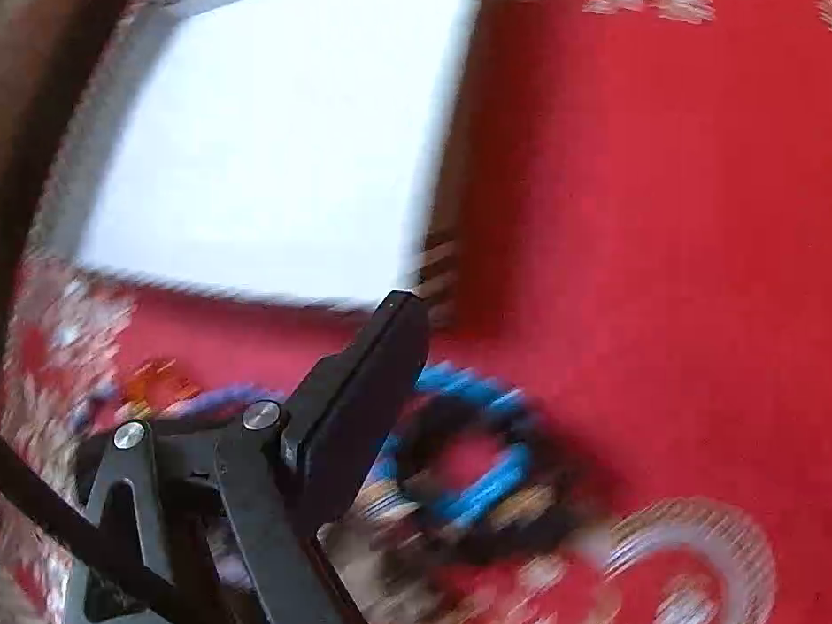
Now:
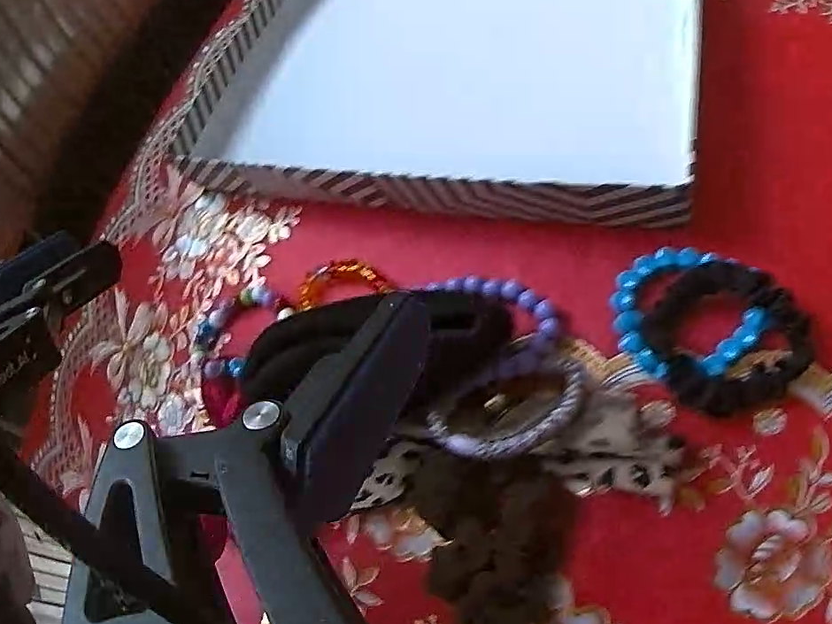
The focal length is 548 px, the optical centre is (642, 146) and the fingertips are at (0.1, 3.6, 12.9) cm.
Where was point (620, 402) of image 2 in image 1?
[370, 541]
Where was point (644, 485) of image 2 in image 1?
out of view
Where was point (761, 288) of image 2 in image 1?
[515, 422]
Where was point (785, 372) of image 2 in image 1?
[552, 523]
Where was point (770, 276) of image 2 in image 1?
[532, 403]
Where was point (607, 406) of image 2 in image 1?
[357, 545]
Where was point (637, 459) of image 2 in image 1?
[388, 604]
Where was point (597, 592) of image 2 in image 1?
out of view
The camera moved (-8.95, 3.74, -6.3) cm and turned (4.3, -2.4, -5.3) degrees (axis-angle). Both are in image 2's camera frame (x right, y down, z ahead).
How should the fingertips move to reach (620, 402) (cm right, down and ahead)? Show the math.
In image 1: (370, 541)
Lens distortion: too large to triangulate
Estimated depth ≈ 18.4 cm
Right of the camera ≈ -0.8 cm
Down from the camera ≈ 9.3 cm
From the fingertips = (right, down, depth) − fingertips = (-0.8, 9.3, 18.4) − (0.1, 3.6, 12.9) = (-0.9, 5.7, 5.5) cm
Would closing now pinch that exact spot? no
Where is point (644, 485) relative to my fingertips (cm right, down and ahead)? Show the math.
In image 1: out of view, so can't triangulate
Estimated depth ≈ 16.8 cm
Right of the camera ≈ 0.1 cm
Down from the camera ≈ 12.1 cm
From the fingertips = (right, down, depth) − fingertips = (0.1, 12.1, 16.8) − (0.1, 3.6, 12.9) = (0.0, 8.5, 3.9) cm
Would closing now pinch that exact spot? no
